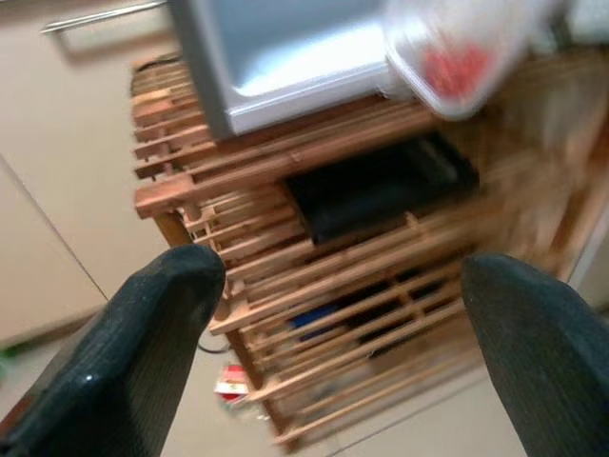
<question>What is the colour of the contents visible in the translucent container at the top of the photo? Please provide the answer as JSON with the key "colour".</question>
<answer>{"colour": "red"}</answer>
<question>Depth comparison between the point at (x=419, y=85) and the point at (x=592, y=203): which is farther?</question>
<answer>point at (x=592, y=203)</answer>
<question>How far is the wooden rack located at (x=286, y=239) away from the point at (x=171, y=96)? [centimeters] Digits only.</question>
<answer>24.8</answer>
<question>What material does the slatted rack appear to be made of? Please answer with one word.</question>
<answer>Wood</answer>
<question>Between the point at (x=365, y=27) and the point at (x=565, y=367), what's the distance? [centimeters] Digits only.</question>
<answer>41.4</answer>
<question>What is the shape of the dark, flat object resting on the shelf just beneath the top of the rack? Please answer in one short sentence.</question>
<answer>It is rectangular.</answer>
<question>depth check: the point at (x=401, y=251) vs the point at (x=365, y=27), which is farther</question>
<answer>point at (x=401, y=251)</answer>
